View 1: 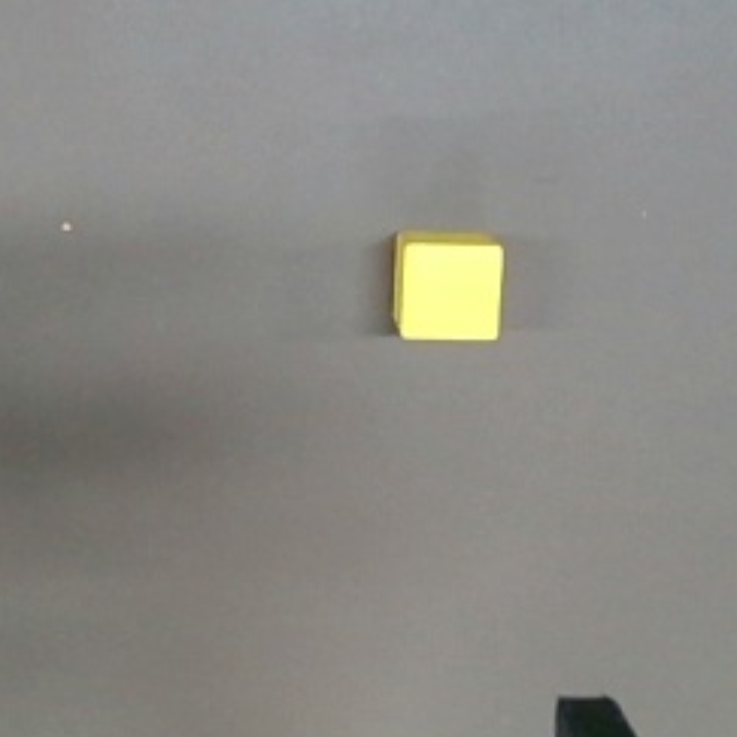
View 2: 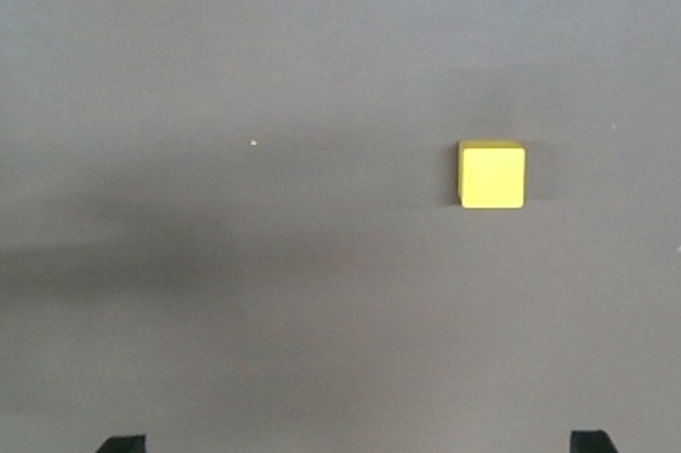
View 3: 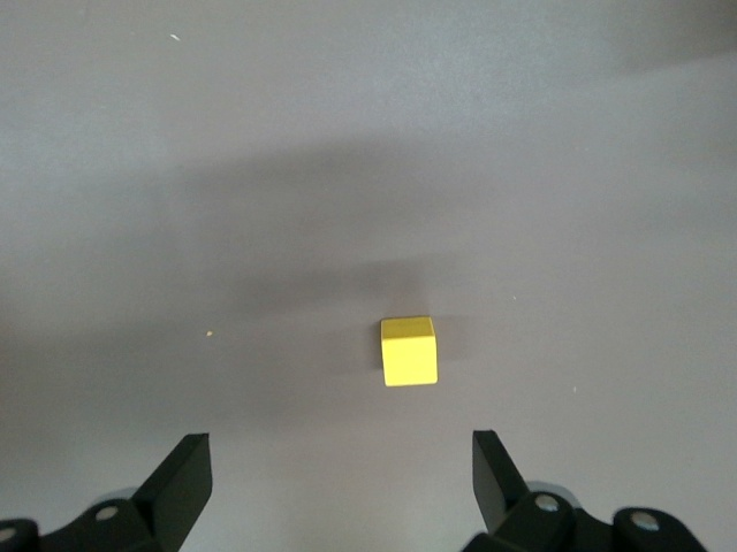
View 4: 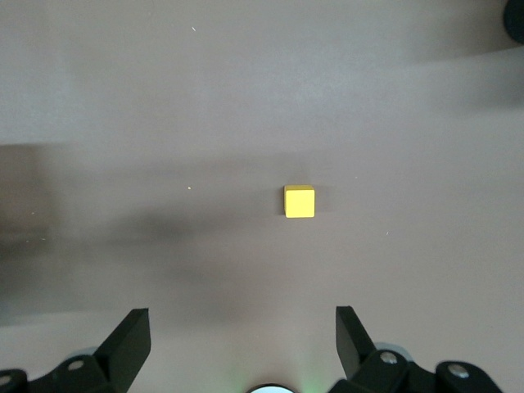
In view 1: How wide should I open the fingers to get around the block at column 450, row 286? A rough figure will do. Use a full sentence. The span of the block at column 450, row 286 from edge to edge is 5 cm.
